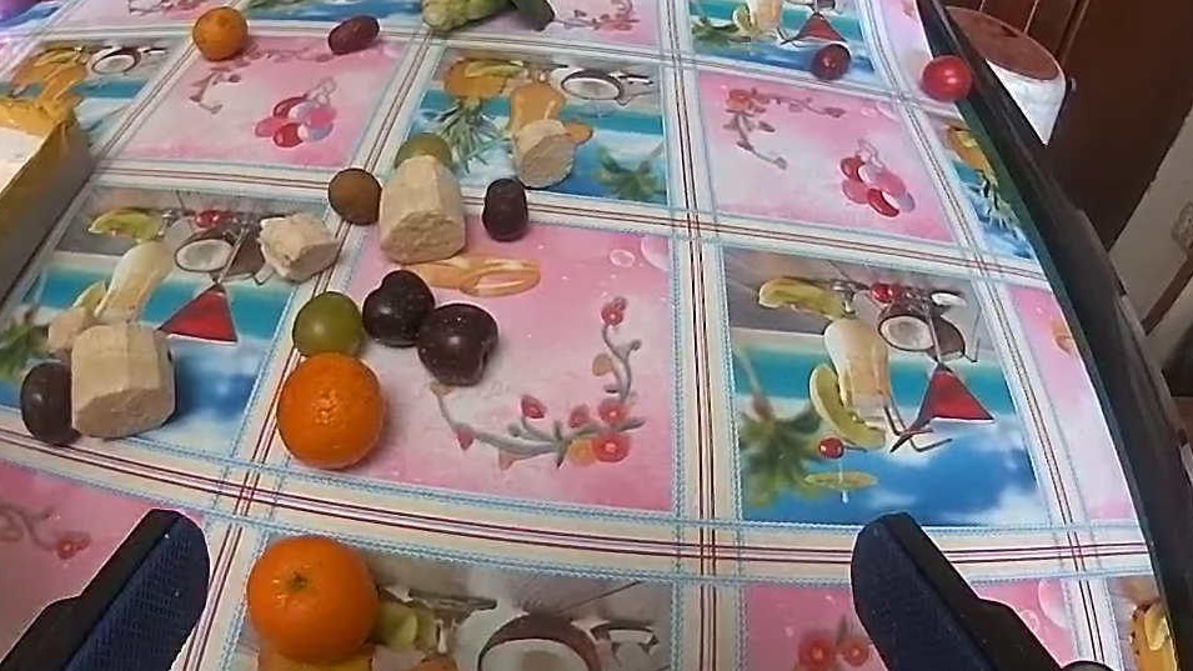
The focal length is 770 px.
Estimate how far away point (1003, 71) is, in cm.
96.0
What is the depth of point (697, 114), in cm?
38.6
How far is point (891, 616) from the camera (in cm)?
9.2
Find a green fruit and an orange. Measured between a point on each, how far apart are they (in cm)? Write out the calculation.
Green fruit: pixel (326, 324), depth ≈ 25.3 cm
Orange: pixel (332, 404), depth ≈ 22.0 cm
Gap in the image plane ≈ 2.5 cm
Depth gap = 25.3 − 22.0 = 3.3 cm
Distance = √(gap in the image plane² + depth gap²) = √(2.5² + 3.3²) = 4.1 cm
